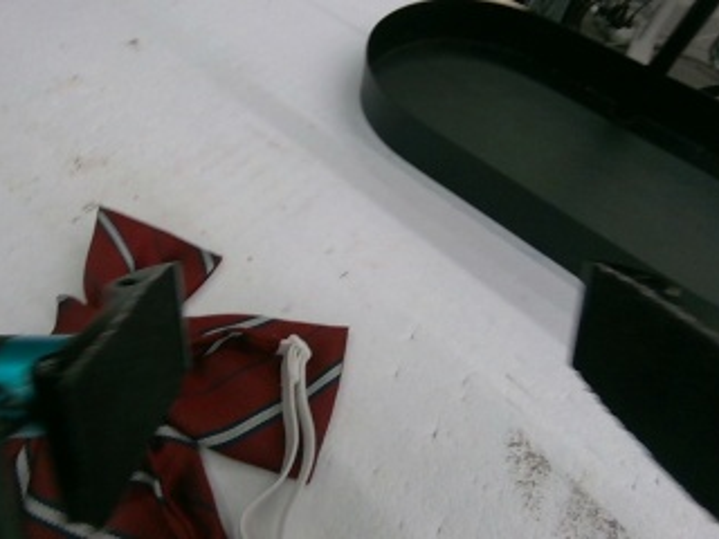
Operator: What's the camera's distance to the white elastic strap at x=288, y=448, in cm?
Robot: 17.4
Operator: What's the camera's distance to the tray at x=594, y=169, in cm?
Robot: 29.7
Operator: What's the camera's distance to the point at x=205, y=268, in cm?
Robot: 21.1
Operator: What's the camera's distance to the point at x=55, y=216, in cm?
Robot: 22.2
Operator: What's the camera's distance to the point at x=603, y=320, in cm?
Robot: 9.5
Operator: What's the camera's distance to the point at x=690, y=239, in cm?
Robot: 27.5
